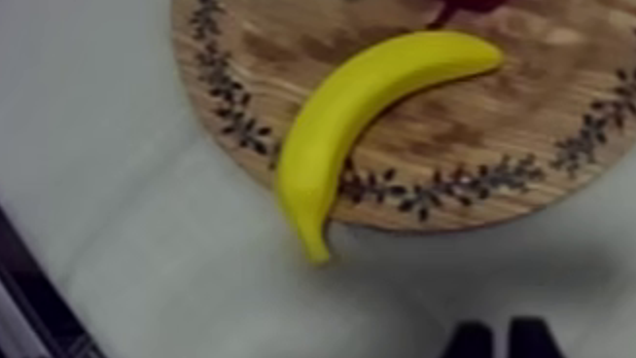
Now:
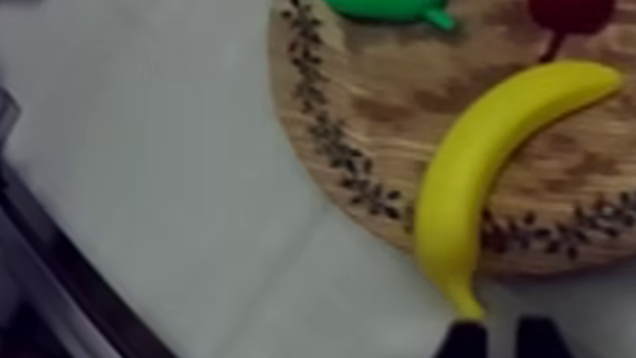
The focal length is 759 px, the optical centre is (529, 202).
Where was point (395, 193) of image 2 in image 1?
[266, 130]
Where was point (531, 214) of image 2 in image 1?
[391, 171]
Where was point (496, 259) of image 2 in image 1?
[350, 208]
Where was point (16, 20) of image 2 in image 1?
out of view
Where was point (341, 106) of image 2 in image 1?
[231, 38]
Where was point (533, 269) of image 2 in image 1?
[384, 224]
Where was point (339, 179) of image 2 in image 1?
[215, 108]
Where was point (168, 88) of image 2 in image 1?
out of view
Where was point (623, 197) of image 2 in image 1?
[482, 170]
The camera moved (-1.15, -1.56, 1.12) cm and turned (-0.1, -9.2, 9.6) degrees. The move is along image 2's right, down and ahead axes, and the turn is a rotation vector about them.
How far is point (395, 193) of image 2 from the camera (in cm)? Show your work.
Match in image 1: (266, 130)
Lens distortion: too large to triangulate
Depth by eye ≈ 39.5 cm
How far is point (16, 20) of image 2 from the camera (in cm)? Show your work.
Match in image 1: out of view, so can't triangulate
Depth by eye ≈ 46.2 cm
